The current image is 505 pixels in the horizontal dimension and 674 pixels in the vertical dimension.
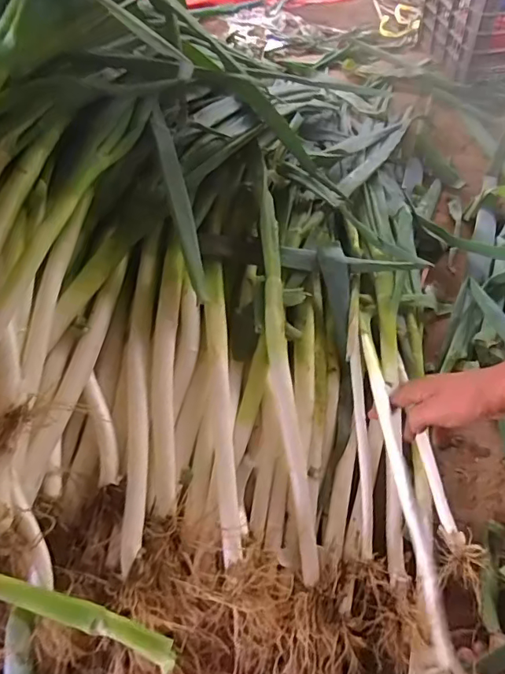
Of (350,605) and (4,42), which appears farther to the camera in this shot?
(350,605)

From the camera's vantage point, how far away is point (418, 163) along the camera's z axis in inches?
36.45

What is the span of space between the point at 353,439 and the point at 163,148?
0.453 metres

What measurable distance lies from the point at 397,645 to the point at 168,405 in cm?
35.4

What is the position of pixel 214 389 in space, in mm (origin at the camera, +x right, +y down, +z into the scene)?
(-42, 59, 608)

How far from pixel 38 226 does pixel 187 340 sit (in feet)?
0.685

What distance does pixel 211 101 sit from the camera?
0.760 metres

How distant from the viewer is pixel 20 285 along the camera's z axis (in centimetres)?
55.9

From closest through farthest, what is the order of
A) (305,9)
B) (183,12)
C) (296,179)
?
(183,12), (296,179), (305,9)

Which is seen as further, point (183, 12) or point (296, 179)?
point (296, 179)

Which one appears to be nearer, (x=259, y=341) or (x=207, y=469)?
(x=207, y=469)

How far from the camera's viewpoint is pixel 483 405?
19.03 inches

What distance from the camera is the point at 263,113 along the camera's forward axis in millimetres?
669

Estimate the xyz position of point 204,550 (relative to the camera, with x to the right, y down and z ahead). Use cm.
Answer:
(-4.4, 21.0, 53.1)

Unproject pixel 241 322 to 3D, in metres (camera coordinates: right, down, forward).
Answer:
(-0.012, -0.022, 0.642)

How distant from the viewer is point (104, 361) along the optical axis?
0.604m

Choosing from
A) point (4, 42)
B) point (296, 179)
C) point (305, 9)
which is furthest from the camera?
point (305, 9)

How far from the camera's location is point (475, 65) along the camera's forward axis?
3.328ft

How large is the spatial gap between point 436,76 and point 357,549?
3.439 ft

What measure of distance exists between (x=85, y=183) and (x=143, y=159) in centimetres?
10.3

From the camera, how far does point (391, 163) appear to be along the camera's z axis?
0.891 m

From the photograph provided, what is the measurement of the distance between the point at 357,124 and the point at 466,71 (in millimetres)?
326

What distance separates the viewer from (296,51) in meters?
1.195
